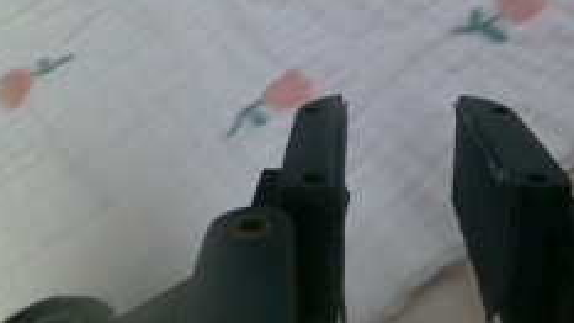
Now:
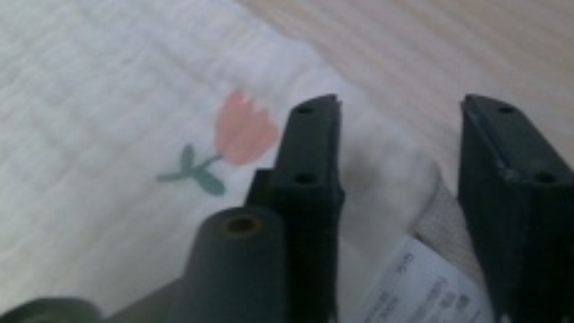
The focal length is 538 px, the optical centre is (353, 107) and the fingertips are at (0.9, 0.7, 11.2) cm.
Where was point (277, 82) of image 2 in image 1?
out of view
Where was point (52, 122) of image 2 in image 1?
out of view
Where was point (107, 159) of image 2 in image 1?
[407, 18]
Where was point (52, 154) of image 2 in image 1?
[362, 15]
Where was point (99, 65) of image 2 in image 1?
out of view
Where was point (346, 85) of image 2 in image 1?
out of view
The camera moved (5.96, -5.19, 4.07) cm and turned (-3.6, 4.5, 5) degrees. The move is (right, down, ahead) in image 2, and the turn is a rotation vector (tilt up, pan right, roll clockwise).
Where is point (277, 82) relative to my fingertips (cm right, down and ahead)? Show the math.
In image 1: out of view, so can't triangulate
Depth ≈ 12.9 cm
Right of the camera = (x - centre x) · depth / focal length = (277 - 353) · 12.9 / 538 = -1.8 cm
Down from the camera = (y - centre y) · depth / focal length = (82 - 107) · 12.9 / 538 = -0.6 cm
Offset = (right, down, depth) - fingertips = (-1.8, -0.6, 12.9) - (0.9, 0.7, 11.2) = (-2.7, -1.3, 1.7) cm
Would closing now pinch that exact spot? no
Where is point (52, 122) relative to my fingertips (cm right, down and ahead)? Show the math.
In image 1: out of view, so can't triangulate
Depth ≈ 13.3 cm
Right of the camera = (x - centre x) · depth / focal length = (52 - 353) · 13.3 / 538 = -7.4 cm
Down from the camera = (y - centre y) · depth / focal length = (122 - 107) · 13.3 / 538 = 0.4 cm
Offset = (right, down, depth) - fingertips = (-7.4, 0.4, 13.3) - (0.9, 0.7, 11.2) = (-8.3, -0.3, 2.1) cm
Would closing now pinch that exact spot? no
